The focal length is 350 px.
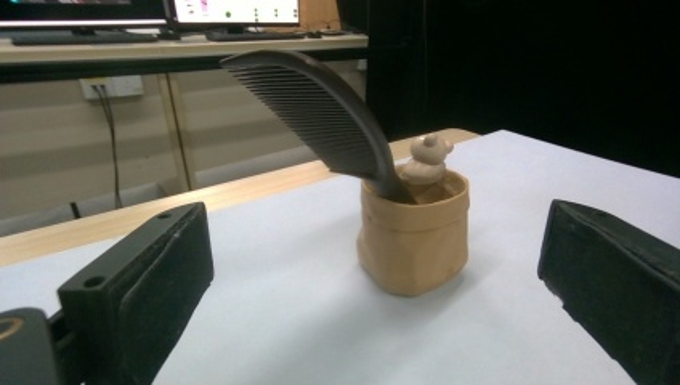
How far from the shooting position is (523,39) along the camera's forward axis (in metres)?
1.033

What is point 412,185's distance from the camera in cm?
26.9

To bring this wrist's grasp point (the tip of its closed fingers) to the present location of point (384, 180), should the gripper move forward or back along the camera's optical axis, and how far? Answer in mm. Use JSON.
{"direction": "forward", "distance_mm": 93}

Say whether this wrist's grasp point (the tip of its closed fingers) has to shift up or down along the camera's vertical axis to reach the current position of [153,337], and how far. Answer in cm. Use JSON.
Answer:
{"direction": "down", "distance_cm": 2.0}

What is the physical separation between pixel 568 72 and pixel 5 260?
116.9cm

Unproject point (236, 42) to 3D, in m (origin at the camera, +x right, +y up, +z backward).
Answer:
(-0.409, 0.591, -1.364)

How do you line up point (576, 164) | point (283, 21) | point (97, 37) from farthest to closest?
1. point (283, 21)
2. point (97, 37)
3. point (576, 164)

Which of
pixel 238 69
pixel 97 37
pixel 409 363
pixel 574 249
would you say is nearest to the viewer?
pixel 574 249

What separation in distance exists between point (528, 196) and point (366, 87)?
42.27 inches

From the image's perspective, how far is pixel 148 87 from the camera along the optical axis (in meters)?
1.214

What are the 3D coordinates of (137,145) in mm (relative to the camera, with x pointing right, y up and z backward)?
(-741, 174, -1262)

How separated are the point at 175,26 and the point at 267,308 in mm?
1594

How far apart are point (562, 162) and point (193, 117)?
4.163 feet

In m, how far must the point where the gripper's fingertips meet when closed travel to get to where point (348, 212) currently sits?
0.243

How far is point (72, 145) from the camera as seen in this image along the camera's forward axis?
3.741ft

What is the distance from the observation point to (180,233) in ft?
0.251

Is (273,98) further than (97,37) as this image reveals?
No

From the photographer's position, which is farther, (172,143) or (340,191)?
(172,143)

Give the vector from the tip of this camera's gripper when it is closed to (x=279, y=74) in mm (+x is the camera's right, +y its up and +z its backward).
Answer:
(-34, 54, -24)

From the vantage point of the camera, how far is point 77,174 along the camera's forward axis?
46.41 inches

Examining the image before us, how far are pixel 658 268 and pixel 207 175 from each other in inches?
61.50

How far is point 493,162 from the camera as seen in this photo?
480 millimetres

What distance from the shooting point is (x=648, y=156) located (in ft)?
2.627

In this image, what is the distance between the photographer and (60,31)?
130.9cm

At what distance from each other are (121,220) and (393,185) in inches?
12.61

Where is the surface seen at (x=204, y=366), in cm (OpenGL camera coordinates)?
(-7.9, -10.1, -20.1)
